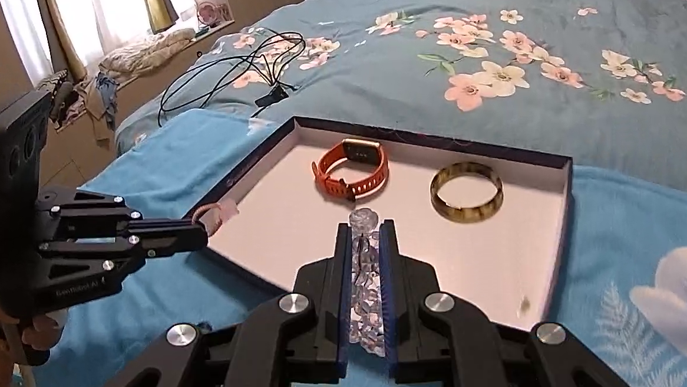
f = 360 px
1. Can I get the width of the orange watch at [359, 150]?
Looks like 6.7 cm.
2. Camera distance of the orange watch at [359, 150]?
Depth: 35.1 cm.
